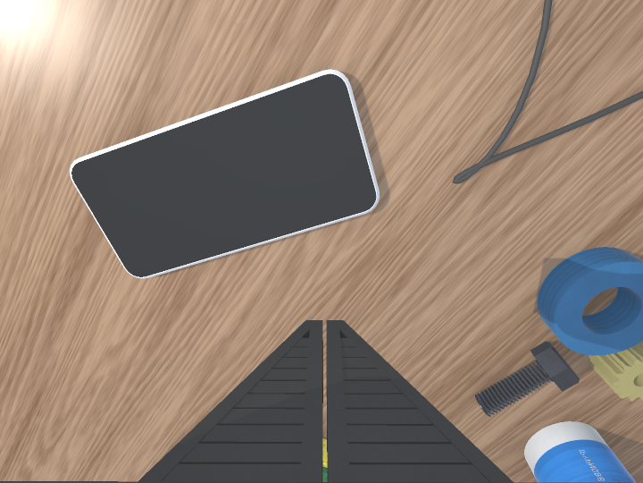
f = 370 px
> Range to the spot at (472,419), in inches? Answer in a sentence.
The spot at (472,419) appears at a camera distance of 10.8 in.
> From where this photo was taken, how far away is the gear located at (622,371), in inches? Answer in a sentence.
The camera sees the gear located at (622,371) at a depth of 8.9 in.
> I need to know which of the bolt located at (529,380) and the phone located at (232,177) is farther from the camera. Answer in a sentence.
Of the two, the bolt located at (529,380) and the phone located at (232,177), the farther is the bolt.
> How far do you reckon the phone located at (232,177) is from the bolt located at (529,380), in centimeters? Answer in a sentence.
As the crow flies, the phone located at (232,177) to the bolt located at (529,380) is 21.9 cm.
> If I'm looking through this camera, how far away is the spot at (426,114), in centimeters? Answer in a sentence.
The camera is separated from the spot at (426,114) by 18.9 cm.
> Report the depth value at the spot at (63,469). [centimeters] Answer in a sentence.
The estimated depth of the spot at (63,469) from the camera is 30.4 cm.
